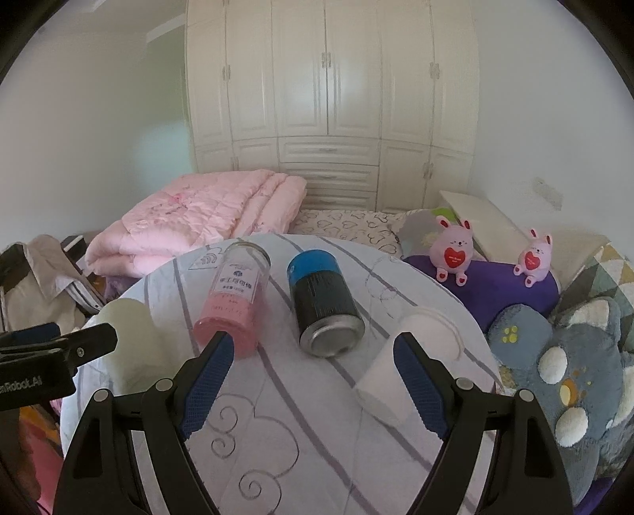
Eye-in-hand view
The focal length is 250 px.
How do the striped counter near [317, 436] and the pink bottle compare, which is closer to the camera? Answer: the striped counter
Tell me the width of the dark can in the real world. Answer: 2.3 inches
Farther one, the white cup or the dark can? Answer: the dark can
